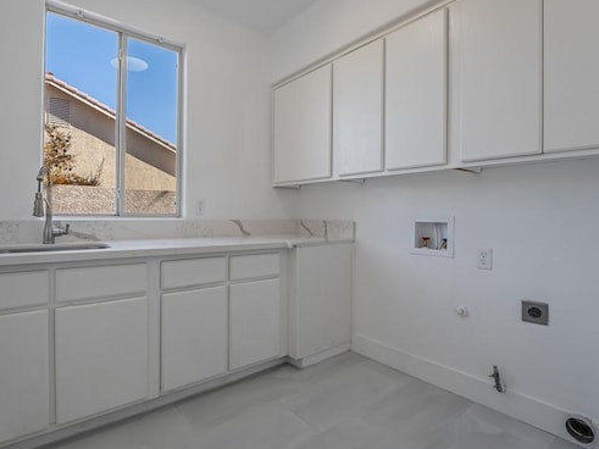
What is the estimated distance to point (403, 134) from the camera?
6.74 feet

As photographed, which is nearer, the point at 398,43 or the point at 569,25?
the point at 569,25

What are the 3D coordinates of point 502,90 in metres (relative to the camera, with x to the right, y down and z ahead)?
(0.95, -0.63, 1.66)

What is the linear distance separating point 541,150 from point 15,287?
2.32 meters

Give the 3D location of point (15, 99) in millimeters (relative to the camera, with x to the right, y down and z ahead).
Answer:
(-1601, -704, 1813)

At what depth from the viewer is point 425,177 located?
88.6 inches

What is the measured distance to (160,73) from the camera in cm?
250

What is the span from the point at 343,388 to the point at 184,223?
1.55 m

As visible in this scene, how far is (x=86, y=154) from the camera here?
7.17ft

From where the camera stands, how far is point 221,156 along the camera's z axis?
275cm

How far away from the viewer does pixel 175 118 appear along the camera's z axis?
8.44ft

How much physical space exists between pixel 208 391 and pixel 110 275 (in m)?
0.93

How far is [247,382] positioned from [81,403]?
0.94m

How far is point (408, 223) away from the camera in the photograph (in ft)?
7.70

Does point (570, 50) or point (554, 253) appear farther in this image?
point (554, 253)

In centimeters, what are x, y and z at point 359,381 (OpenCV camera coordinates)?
(37, 99, 222)

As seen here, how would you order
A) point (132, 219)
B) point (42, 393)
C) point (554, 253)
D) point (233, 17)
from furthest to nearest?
point (233, 17) > point (132, 219) > point (554, 253) > point (42, 393)

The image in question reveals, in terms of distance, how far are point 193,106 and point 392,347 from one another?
7.50 feet

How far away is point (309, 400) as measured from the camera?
1.97m

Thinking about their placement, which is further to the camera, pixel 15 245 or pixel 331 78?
pixel 331 78

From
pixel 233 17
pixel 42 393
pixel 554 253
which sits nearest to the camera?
pixel 42 393

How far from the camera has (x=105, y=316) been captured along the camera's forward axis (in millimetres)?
1610

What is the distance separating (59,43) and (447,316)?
2.96 meters
